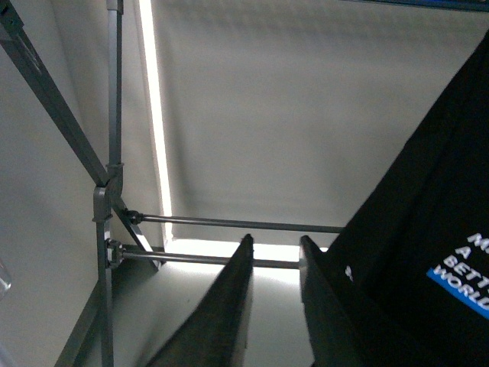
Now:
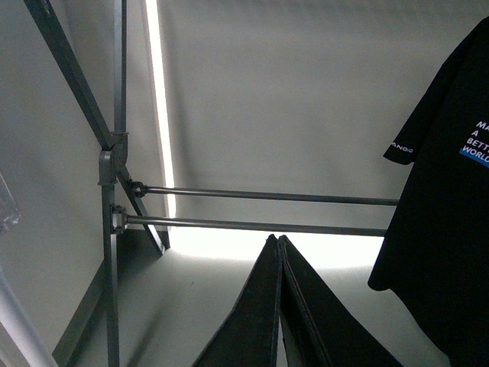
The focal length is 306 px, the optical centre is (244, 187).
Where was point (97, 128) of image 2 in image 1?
[91, 169]
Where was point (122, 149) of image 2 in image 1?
[117, 182]
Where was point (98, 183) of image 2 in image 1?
[93, 220]
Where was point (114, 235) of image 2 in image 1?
[109, 269]
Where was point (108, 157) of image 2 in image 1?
[102, 193]
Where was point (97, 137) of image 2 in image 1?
[91, 175]
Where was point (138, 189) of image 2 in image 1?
[134, 217]
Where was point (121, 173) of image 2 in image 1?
[116, 205]
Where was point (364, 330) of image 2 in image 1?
on the gripper
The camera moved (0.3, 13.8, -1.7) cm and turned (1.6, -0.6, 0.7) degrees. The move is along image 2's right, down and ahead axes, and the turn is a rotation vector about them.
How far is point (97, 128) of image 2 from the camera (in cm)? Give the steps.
In image 1: (91, 169)
Lens distortion: small
Corrected for the turn = (91, 169) rotated by (-1.6, 0.6, -0.7) degrees = (95, 179)
Parallax in y = 179 - 128 = 51 px
Pixels from centre = 179 - 187 = -8 px
Depth = (focal length * move down - pixels from centre * move ahead) / parallax = (306 * 13.8 - (-8) * (-1.7)) / 51 = (4222.8 - 13.6) / 51 = 4209.2 / 51 = 82.5 cm
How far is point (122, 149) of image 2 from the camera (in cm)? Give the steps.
In image 1: (117, 182)
Lens distortion: small
Corrected for the turn = (117, 182) rotated by (-1.6, 0.6, -0.7) degrees = (121, 192)
Parallax in y = 192 - 149 = 43 px
Pixels from centre = 192 - 187 = 5 px
Depth = (focal length * move down - pixels from centre * move ahead) / parallax = (306 * 13.8 - 5 * (-1.7)) / 43 = (4222.8 - (-8.5)) / 43 = 4231.3 / 43 = 98.4 cm
